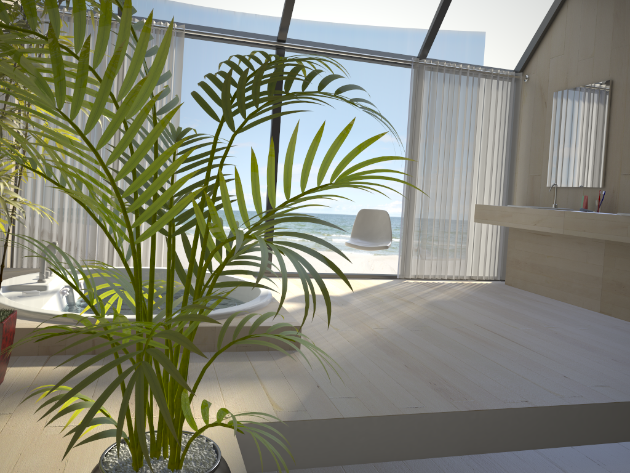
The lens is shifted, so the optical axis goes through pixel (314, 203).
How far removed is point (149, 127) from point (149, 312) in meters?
3.66

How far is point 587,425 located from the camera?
2.25 m

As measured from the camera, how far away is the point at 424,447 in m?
2.04

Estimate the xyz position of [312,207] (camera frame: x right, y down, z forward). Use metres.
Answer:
(-0.08, 0.10, 15.40)

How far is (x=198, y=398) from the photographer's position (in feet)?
6.73

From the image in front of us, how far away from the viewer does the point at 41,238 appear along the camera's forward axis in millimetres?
4273

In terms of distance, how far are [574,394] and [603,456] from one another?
0.86 ft

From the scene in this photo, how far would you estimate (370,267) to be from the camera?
15526 mm

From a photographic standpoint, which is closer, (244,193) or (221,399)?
(221,399)

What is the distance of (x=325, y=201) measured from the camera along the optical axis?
1542 cm

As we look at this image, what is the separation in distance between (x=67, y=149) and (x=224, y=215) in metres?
10.8

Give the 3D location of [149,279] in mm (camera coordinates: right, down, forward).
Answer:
(-336, 155, 1108)

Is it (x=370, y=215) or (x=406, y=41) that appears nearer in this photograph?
(x=370, y=215)

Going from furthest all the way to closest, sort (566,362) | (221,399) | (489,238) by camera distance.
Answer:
(489,238)
(566,362)
(221,399)

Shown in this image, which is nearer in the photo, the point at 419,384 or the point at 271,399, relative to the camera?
the point at 271,399

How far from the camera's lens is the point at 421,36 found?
15.4 meters

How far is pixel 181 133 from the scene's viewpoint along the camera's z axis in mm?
1410

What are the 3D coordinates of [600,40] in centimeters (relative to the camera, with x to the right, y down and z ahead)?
(238, -136, 455)

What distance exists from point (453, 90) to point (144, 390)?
466 centimetres

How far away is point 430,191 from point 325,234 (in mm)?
10296

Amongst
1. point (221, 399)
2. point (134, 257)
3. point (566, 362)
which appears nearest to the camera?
point (134, 257)

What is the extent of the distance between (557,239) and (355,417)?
340 centimetres

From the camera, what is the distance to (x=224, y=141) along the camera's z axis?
14.9 m
